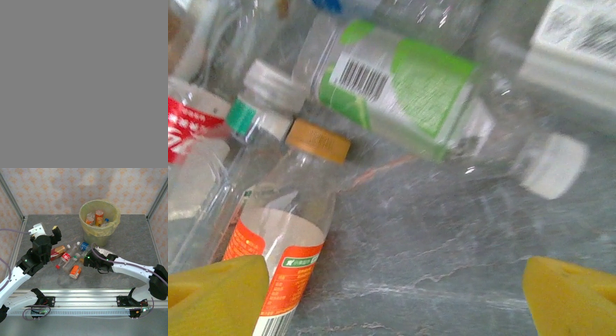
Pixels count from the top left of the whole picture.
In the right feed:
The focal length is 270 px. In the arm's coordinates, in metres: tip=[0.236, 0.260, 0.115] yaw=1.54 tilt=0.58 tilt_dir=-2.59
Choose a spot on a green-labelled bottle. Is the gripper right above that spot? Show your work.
Green-labelled bottle: at (406, 91)
Going straight down, the gripper lands at: (444, 220)
Error right in the picture ≈ -0.009 m
Error up in the picture ≈ 0.073 m
Picture right, in the arm's axes = (cos(yaw), sin(yaw)) = (cos(1.54), sin(1.54)) = (0.031, 1.000)
Picture up, in the arm's axes = (-sin(yaw), cos(yaw)) = (-1.000, 0.031)
Move = error right × picture right + error up × picture up = -0.009 × (0.031, 1.000) + 0.073 × (-1.000, 0.031) = (-0.073, -0.007) m
Target = tip + move = (0.236, 0.260) + (-0.073, -0.007) = (0.163, 0.253) m
Length of the move = √((-0.073)² + (-0.007)²) = 0.073 m
Lined up (within 0.02 m)? 0.073 ≥ 0.02, so no
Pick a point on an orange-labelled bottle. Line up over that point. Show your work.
Orange-labelled bottle: at (284, 259)
Going straight down, the gripper lands at: (444, 220)
Error right in the picture ≈ -0.089 m
Error up in the picture ≈ -0.021 m
Picture right, in the arm's axes = (cos(yaw), sin(yaw)) = (cos(1.54), sin(1.54)) = (0.031, 1.000)
Picture up, in the arm's axes = (-sin(yaw), cos(yaw)) = (-1.000, 0.031)
Move = error right × picture right + error up × picture up = -0.089 × (0.031, 1.000) + (-0.021) × (-1.000, 0.031) = (0.018, -0.090) m
Target = tip + move = (0.236, 0.260) + (0.018, -0.090) = (0.254, 0.170) m
Length of the move = √(0.018² + (-0.090)²) = 0.092 m
Lined up already (within 0.02 m)? 0.092 ≥ 0.02, so no
